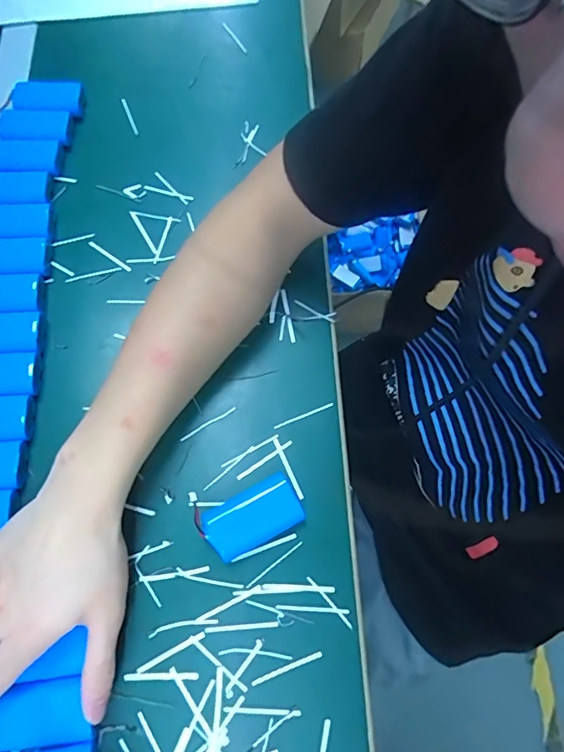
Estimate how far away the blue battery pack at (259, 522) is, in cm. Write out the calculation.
Edge pixels: (208, 543), (297, 494)
Physical span: about 7.4 cm
Span in pixels = sqrt((297 - 208)^2 + (543 - 494)^2) = 102 px
Focal length: about 490 px
Distance = focal length * physical span / span in pixels = 490 * 7.4 / 102 = 35.5 cm
